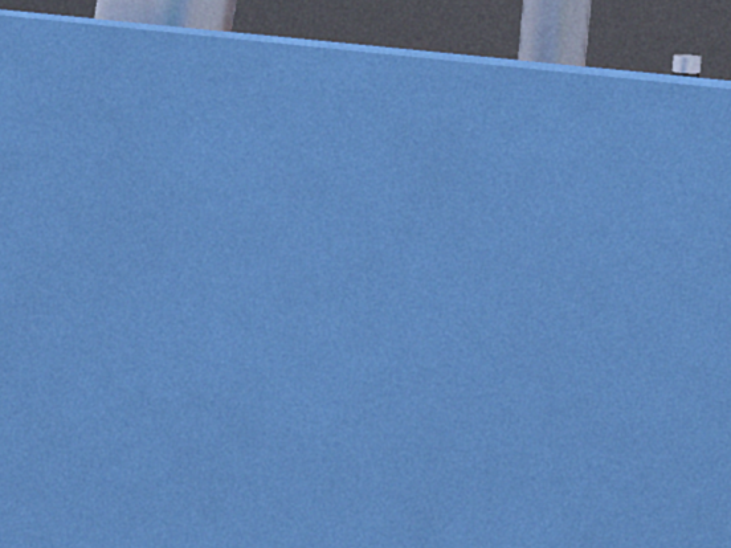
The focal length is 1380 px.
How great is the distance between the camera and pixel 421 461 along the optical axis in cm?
50.3

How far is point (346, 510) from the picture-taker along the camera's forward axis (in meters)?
0.528

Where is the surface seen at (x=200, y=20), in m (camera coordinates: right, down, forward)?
(-0.085, -0.131, 0.711)

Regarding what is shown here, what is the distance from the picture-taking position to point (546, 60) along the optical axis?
3.352 ft

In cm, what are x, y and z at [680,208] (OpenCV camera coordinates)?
(9.7, -2.0, 42.9)

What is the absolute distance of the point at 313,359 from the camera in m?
0.522

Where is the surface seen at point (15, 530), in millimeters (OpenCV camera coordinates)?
(-164, 120, 643)

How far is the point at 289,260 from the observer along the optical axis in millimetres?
520

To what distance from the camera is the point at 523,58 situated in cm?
103.5

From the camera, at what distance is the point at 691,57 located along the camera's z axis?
1.517m

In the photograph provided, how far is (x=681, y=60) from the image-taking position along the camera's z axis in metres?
1.520

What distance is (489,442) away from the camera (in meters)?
0.485
